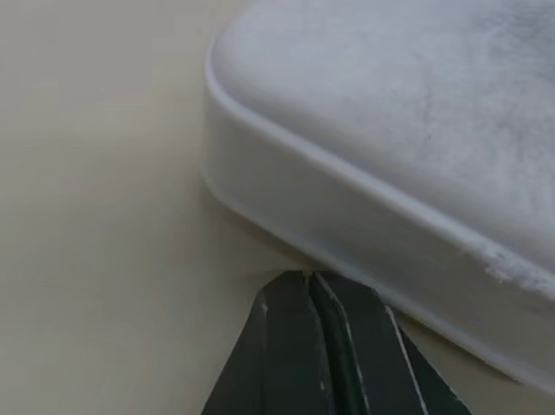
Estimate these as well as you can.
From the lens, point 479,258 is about 7.3 cm away.
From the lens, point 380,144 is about 7.7 cm away.
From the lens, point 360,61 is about 8.6 cm away.
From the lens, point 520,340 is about 8.1 cm away.
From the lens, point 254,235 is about 10.4 cm away.
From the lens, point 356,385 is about 6.1 cm away.
